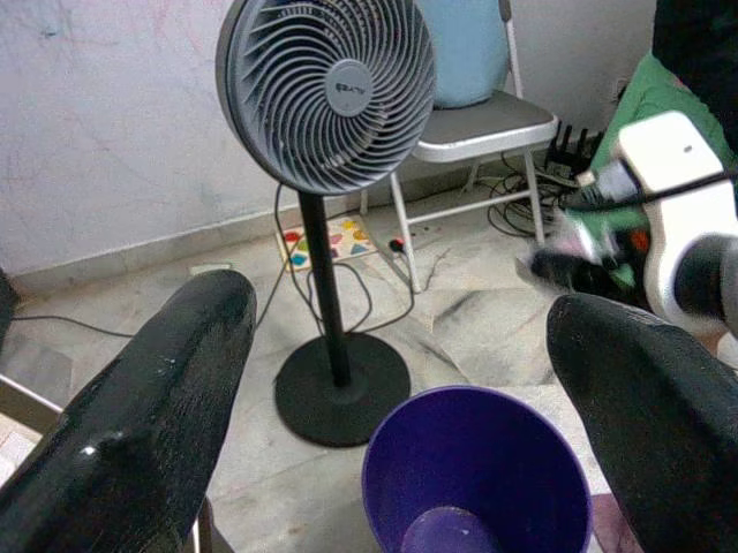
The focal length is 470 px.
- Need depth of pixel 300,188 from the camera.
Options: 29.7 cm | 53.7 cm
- 53.7 cm
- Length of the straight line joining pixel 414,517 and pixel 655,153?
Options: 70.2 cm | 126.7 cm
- 70.2 cm
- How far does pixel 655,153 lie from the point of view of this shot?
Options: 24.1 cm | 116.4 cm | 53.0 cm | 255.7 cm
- 24.1 cm
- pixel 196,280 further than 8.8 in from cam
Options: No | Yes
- No
